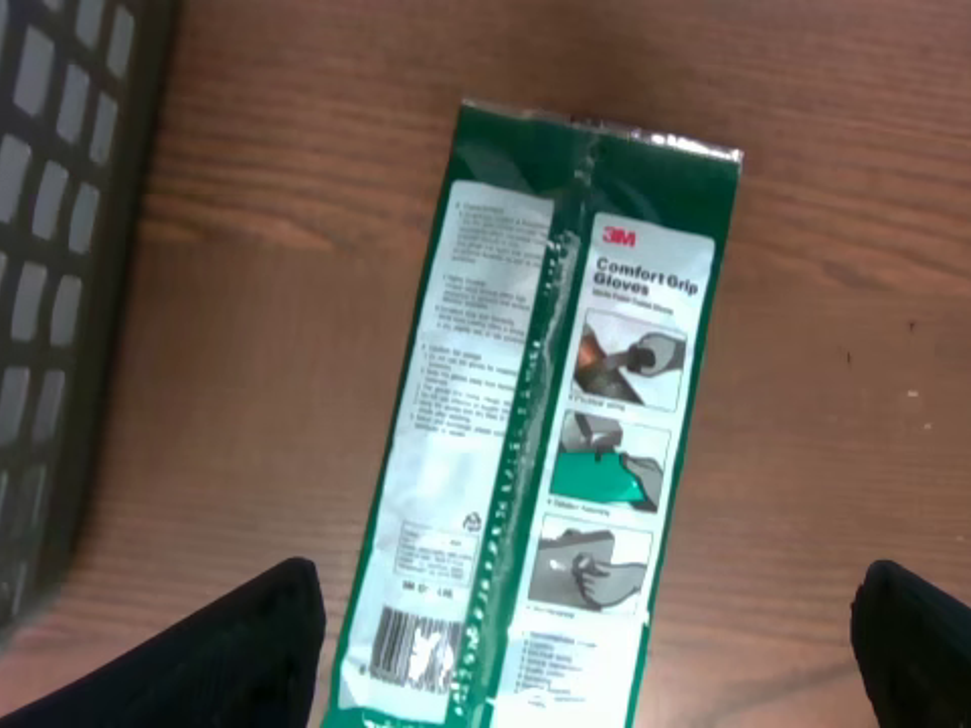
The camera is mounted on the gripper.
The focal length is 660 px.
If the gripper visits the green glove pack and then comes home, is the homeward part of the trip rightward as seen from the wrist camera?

Yes.

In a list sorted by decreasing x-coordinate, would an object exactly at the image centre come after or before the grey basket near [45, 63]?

Before.

